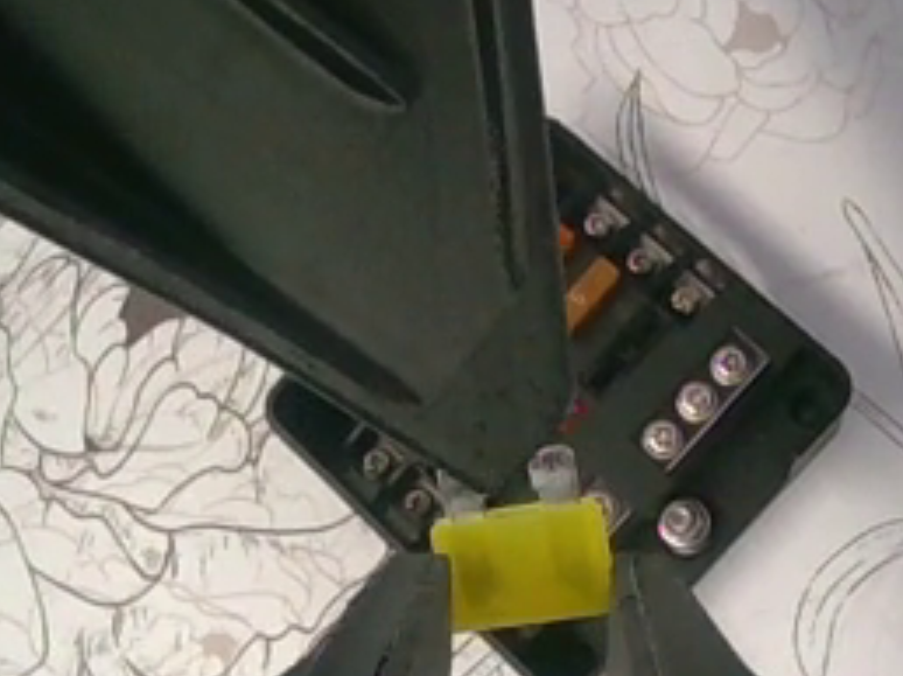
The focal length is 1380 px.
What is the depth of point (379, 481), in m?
0.279
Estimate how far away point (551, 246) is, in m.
0.116
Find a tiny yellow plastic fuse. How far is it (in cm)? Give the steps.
Location: (519, 562)
Edge pixels: (515, 506), (532, 620)
Apparent size = √((532 - 515)² + (620 - 506)²) = 115 px
Physical size ≈ 1.3 cm
Distance = focal length × physical size / apparent size = 1380 × 1.3 / 115 = 15.6 cm
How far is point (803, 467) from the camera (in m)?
0.288
